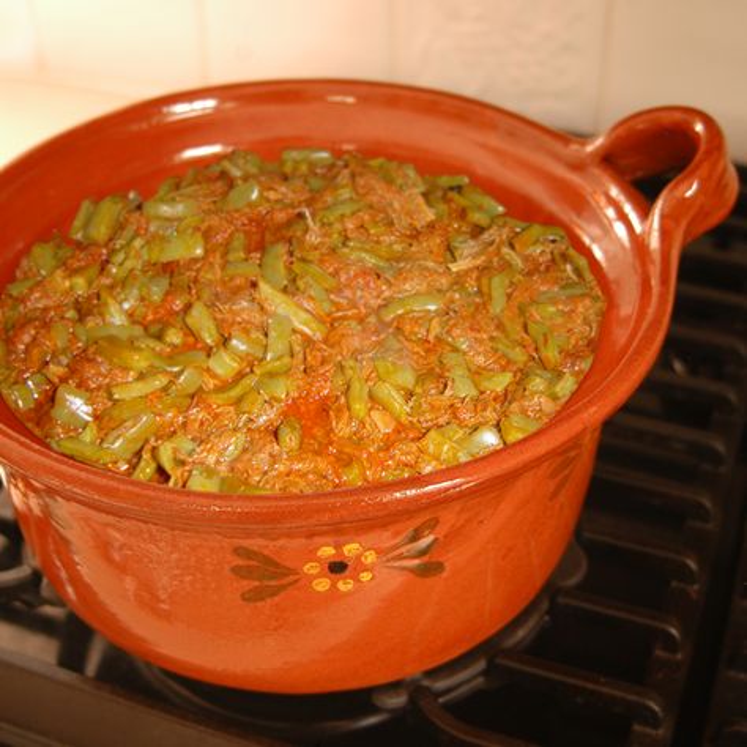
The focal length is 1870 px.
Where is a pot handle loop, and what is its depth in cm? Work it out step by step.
Position in the image: (665, 155)
Edges: (632, 115), (714, 224)
Span in pixels = √((714 - 632)² + (224 - 115)²) = 136 px
Physical span ≈ 6.2 cm
Depth = focal length · physical span / span in pixels = 1870 · 6.2 / 136 = 85.2 cm
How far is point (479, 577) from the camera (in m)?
0.804
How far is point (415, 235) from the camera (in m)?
0.871
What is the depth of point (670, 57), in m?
1.074
